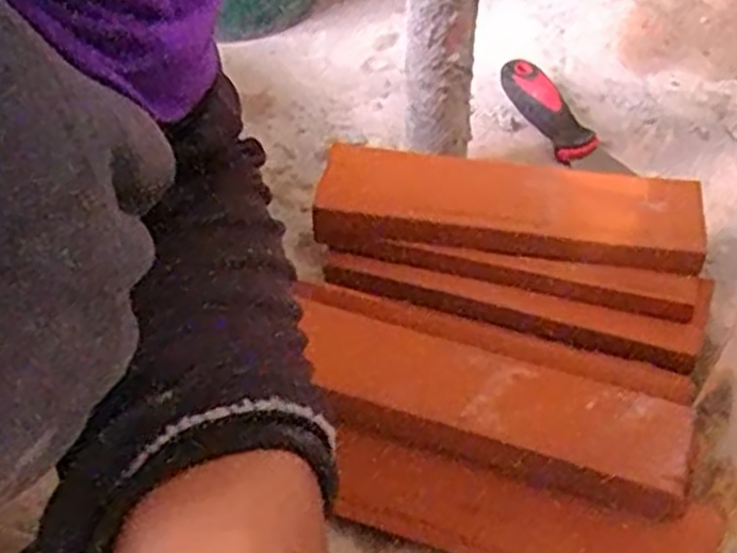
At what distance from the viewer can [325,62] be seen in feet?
2.486

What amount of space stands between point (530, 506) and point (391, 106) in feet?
1.274

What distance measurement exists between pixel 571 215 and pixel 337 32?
375 millimetres

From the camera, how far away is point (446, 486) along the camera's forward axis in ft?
1.388

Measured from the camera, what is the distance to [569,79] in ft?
2.338

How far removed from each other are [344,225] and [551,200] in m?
0.128

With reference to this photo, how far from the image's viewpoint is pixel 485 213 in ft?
1.678

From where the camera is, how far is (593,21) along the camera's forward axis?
2.527 feet

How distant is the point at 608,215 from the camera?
1.609 feet

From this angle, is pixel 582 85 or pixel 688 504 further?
pixel 582 85

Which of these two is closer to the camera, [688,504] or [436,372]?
[688,504]

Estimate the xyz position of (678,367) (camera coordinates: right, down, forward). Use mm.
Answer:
(180, 52, 478)

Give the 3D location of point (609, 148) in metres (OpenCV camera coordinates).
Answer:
(0.187, -0.099, 0.648)

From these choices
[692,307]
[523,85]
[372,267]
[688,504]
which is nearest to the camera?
[688,504]

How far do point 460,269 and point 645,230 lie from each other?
0.366 ft

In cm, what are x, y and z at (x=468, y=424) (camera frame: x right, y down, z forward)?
(5.0, 7.3, 41.9)

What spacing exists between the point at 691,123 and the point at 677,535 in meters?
0.386

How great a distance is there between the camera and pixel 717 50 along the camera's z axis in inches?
28.41

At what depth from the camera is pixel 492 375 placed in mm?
437

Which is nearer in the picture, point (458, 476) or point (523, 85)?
point (458, 476)

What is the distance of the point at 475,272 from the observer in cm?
51.1

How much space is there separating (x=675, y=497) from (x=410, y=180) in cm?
25.1

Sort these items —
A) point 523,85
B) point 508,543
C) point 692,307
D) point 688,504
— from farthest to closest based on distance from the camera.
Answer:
point 523,85
point 692,307
point 508,543
point 688,504
